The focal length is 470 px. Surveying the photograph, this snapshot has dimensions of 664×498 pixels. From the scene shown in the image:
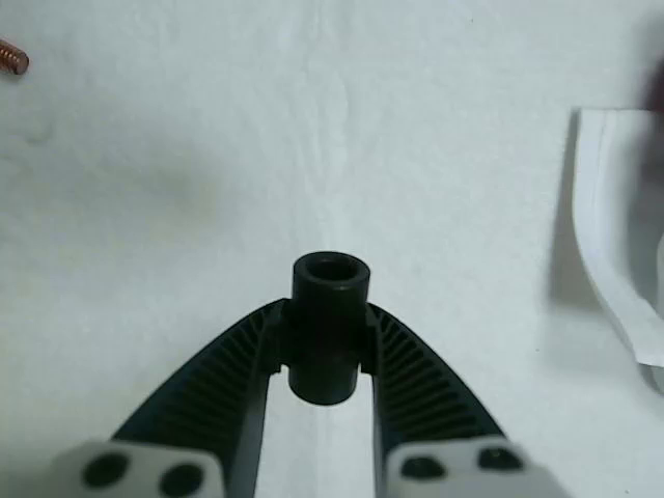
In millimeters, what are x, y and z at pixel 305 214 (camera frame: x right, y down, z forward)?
(-16, -15, 201)

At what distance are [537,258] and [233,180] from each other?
0.461 ft

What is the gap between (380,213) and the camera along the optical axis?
20.4 cm

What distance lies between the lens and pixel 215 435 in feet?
0.272

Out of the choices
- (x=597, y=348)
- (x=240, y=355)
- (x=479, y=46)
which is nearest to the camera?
(x=240, y=355)

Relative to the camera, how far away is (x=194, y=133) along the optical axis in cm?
19.0

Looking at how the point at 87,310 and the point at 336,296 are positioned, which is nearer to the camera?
the point at 336,296

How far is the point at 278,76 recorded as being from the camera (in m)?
0.189

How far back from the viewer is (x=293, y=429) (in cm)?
21.7

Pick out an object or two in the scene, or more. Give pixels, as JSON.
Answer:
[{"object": "sleeve", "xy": [330, 278]}]

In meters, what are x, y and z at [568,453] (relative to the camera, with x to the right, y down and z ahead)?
(0.113, 0.103, 0.235)

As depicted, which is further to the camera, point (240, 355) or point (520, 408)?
point (520, 408)

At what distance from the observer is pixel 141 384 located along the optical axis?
206 millimetres

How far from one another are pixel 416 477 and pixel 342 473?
0.548ft

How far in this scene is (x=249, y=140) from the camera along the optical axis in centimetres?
19.3

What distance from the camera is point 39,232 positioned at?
0.625ft

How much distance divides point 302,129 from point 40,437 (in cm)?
17.6

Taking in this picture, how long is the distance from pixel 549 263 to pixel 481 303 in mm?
36
